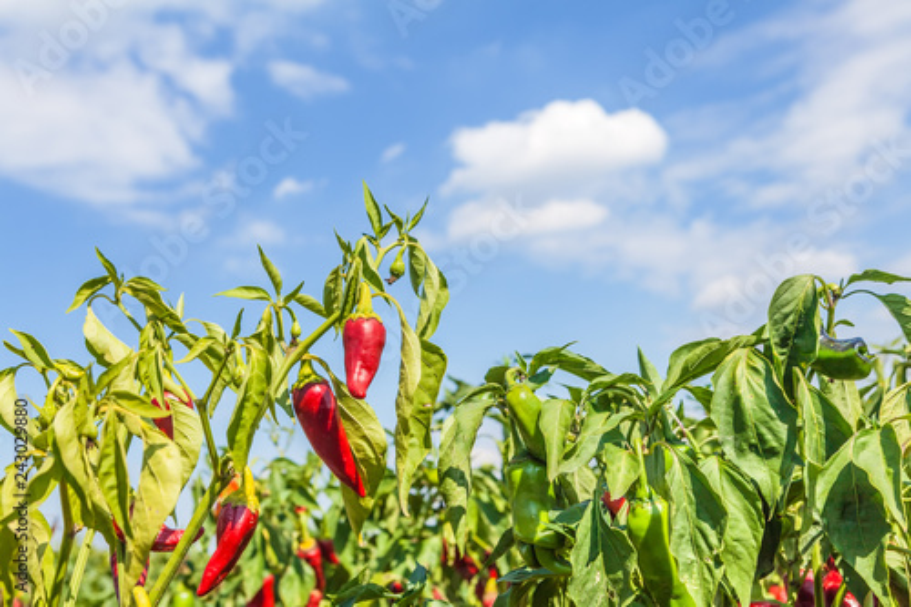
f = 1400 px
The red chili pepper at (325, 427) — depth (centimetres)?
96.7
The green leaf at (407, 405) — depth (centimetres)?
94.3
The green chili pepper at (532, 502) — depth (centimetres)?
107.3
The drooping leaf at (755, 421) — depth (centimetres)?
98.1
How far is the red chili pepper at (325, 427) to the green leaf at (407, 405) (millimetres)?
65
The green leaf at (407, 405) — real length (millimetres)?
142
